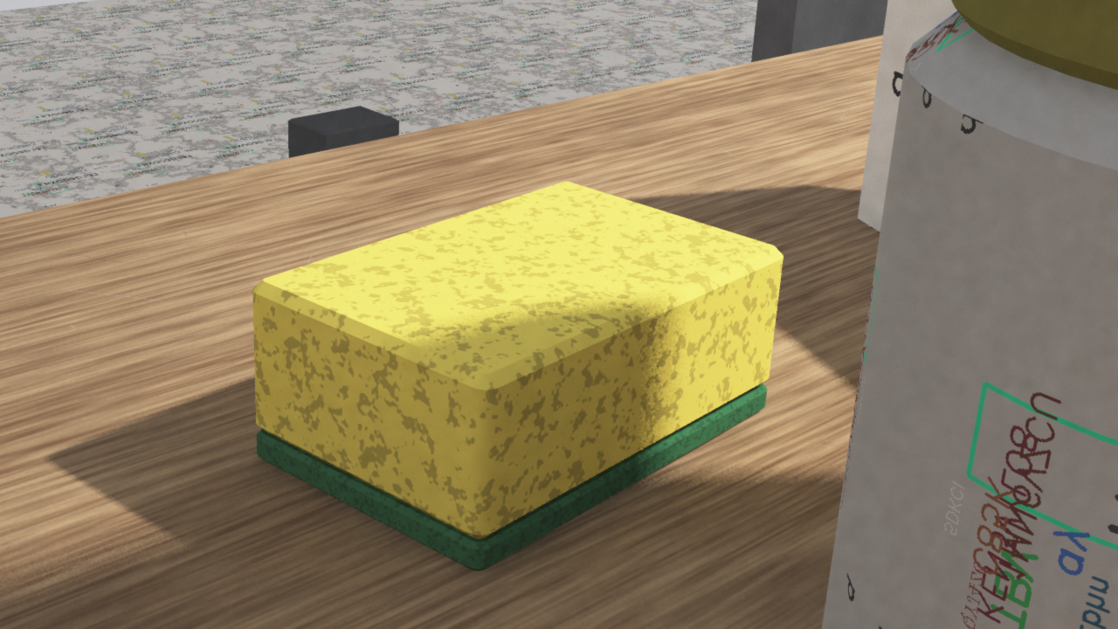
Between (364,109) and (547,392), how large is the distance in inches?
89.66

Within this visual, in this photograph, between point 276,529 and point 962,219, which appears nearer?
point 962,219

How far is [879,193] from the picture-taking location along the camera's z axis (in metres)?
0.446

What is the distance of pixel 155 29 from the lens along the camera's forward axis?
182.24 inches

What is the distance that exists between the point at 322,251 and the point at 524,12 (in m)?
4.843

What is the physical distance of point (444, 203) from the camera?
1.481 ft

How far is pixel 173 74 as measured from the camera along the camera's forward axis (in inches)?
163.33

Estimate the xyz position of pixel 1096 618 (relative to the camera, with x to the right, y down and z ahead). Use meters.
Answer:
(0.049, 0.028, 0.138)

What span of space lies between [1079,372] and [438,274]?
177 mm

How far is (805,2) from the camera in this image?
166.8 cm

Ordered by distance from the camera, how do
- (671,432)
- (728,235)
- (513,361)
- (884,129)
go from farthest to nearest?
(884,129)
(728,235)
(671,432)
(513,361)

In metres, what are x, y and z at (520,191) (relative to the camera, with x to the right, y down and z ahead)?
(-0.012, -0.038, 0.466)

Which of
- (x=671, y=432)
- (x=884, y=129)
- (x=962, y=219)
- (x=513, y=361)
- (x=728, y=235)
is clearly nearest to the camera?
(x=962, y=219)

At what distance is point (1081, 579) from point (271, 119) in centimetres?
378.2

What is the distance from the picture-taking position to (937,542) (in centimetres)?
15.1

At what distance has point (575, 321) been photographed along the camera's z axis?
0.278 metres

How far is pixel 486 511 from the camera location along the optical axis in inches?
10.39

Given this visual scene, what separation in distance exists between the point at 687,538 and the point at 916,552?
13.1cm

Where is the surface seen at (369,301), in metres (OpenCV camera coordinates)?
(-0.035, -0.002, 0.281)

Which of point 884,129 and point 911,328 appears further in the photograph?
point 884,129

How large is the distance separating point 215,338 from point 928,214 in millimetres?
238

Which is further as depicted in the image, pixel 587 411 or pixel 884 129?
pixel 884 129

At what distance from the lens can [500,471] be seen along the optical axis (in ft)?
0.863
